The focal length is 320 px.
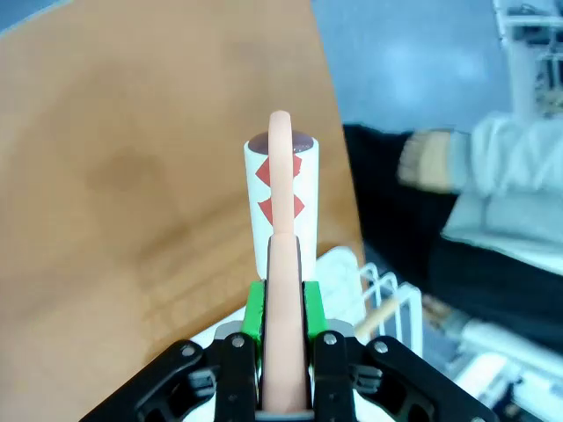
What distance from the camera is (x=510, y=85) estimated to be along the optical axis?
214.3 cm

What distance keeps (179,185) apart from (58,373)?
0.259 meters

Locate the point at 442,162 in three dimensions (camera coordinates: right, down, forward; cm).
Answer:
(25.9, -8.6, 46.5)

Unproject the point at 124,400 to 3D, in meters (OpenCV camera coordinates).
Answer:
(-0.047, 0.055, 0.076)

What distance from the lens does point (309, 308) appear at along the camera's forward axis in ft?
0.418

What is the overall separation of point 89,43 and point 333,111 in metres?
0.274

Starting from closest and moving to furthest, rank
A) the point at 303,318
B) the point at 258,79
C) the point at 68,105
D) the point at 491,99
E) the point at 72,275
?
the point at 303,318
the point at 68,105
the point at 72,275
the point at 258,79
the point at 491,99

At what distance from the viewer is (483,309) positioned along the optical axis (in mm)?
490

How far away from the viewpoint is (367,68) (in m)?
1.284

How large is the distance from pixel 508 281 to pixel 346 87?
1.061 metres

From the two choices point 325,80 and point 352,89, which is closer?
point 325,80

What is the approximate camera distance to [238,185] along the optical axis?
32.7 centimetres

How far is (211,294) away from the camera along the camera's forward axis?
13.52 inches

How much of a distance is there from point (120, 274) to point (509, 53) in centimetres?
318.0

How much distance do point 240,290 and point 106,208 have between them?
6.98 inches

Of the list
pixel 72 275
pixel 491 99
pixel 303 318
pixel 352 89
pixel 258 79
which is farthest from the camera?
pixel 491 99

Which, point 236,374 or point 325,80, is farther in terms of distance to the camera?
point 325,80

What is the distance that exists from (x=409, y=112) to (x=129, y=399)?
1682mm

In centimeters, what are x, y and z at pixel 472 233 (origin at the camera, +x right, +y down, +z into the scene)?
(31.6, 2.9, 46.1)

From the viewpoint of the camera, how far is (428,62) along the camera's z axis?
4.872ft

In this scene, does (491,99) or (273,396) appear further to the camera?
(491,99)

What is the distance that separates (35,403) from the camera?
0.823 feet

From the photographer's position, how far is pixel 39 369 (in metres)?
0.251
